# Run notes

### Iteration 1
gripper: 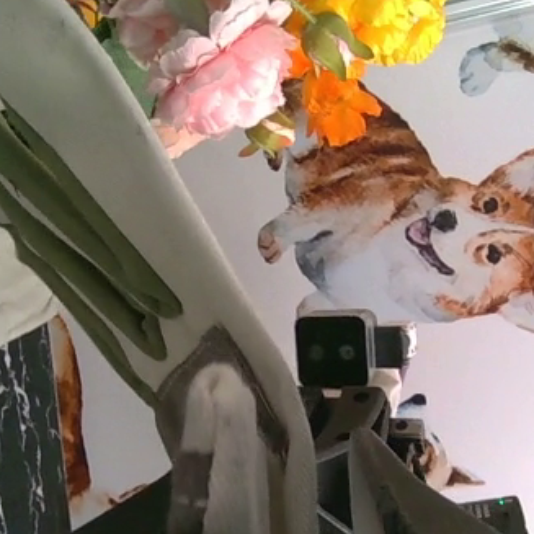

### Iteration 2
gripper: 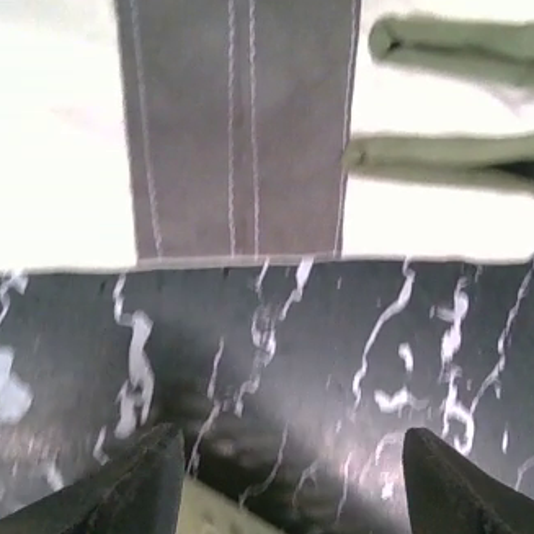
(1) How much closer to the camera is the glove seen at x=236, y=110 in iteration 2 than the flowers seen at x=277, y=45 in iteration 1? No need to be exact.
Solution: 9 centimetres.
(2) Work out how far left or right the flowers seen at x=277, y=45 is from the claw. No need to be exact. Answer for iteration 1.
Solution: 1 centimetre to the left.
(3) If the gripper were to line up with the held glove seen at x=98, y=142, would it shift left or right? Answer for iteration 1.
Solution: Left.
